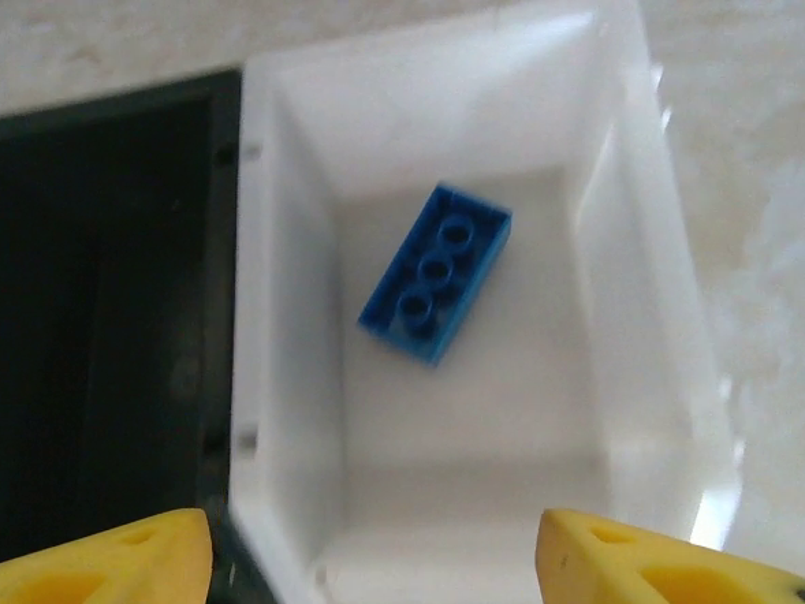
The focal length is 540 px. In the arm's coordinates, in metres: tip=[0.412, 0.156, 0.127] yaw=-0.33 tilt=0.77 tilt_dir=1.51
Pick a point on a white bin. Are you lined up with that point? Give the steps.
White bin: pixel (392, 478)
Going straight down, the gripper lands at: (447, 512)
Gap right in the image ≈ -0.020 m
Gap up in the image ≈ 0.013 m
Image right, in the arm's axes = (cos(yaw), sin(yaw)) = (cos(-0.33), sin(-0.33)) = (0.946, -0.324)
Image up, in the arm's axes = (-sin(yaw), cos(yaw)) = (0.324, 0.946)
Move = gap right · image right + gap up · image up = -0.020 · (0.946, -0.324) + 0.013 · (0.324, 0.946) = (-0.015, 0.019) m
Goal = tip + move = (0.412, 0.156) + (-0.015, 0.019) = (0.397, 0.175) m
Distance to move = √((-0.015)² + 0.019²) = 0.024 m
Lined up (within 0.02 m)? 0.024 ≥ 0.02, so no
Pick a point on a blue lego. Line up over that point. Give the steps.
Blue lego: pixel (417, 308)
Going straight down, the gripper lands at: (447, 512)
Gap right in the image ≈ -0.006 m
Gap up in the image ≈ 0.075 m
Image right, in the arm's axes = (cos(yaw), sin(yaw)) = (cos(-0.33), sin(-0.33)) = (0.946, -0.324)
Image up, in the arm's axes = (-sin(yaw), cos(yaw)) = (0.324, 0.946)
Move = gap right · image right + gap up · image up = -0.006 · (0.946, -0.324) + 0.075 · (0.324, 0.946) = (0.019, 0.073) m
Goal = tip + move = (0.412, 0.156) + (0.019, 0.073) = (0.431, 0.229) m
Distance to move = √(0.019² + 0.073²) = 0.075 m
Lined up already (within 0.02 m)? 0.075 ≥ 0.02, so no
